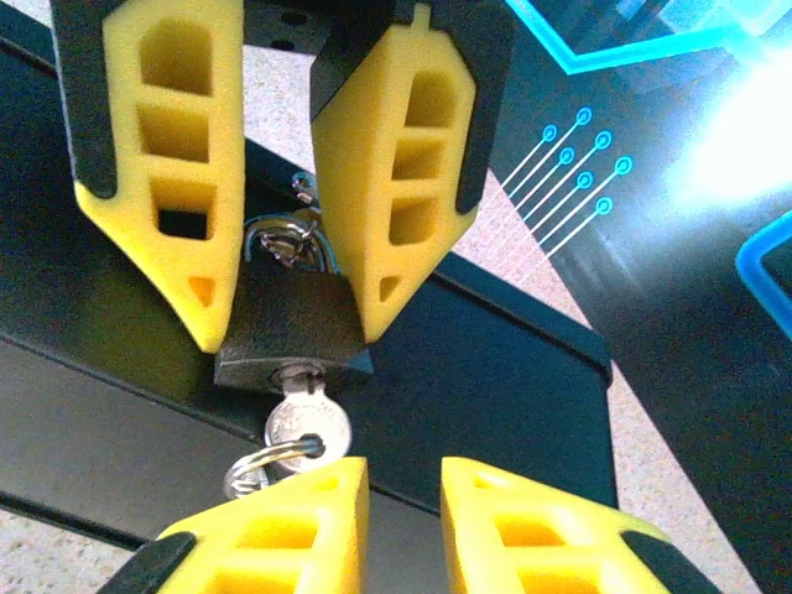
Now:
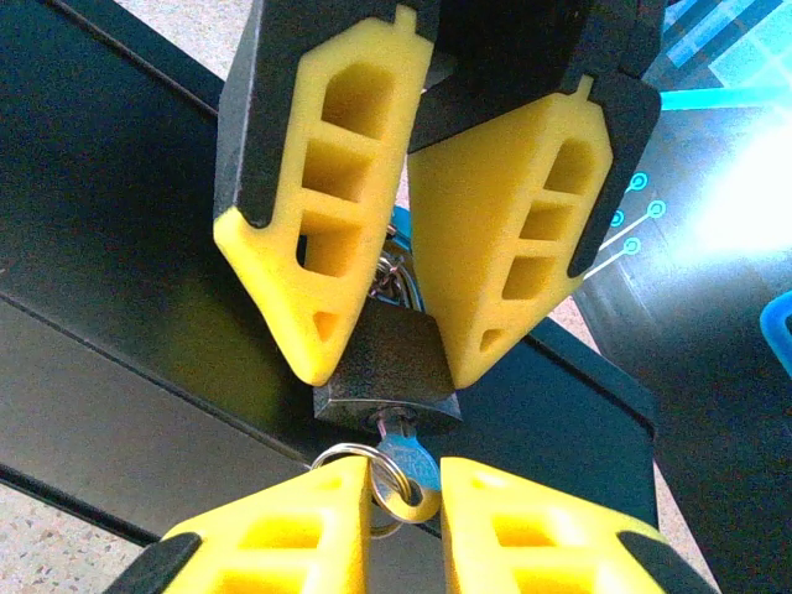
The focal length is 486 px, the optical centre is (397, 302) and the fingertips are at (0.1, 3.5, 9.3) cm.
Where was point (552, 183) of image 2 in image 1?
[421, 121]
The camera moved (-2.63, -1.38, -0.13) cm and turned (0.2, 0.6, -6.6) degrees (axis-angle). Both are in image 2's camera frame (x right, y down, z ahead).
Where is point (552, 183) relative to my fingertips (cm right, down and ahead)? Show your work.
Match in image 1: (421, 121)
Lens distortion: small
With the camera's turn undone = (421, 121) rotated by (-0.2, -0.6, 6.6) degrees = (436, 127)
Disparity in x = 436 - 552 = -116 px
Pixels from centre = 436 - 397 = 39 px
Depth = (focal length · move right - pixels from centre · move ahead) / disparity = (486 · (-2.63) - 39 · (-0.13)) / (-116) = (-1278.18 - (-5.07)) / (-116) = -1273.11 / (-116) = 11.0 cm
Right of the camera = (x - centre x) · depth / focal length = (552 - 397) · 11.0 / 486 = 3.5 cm
Down from the camera = (y - centre y) · depth / focal length = (183 - 302) · 11.0 / 486 = -2.7 cm
Offset = (right, down, depth) - fingertips = (3.5, -2.7, 11.0) - (0.1, 3.5, 9.3) = (3.4, -6.2, 1.7) cm
Is that point where the fingertips would close? no
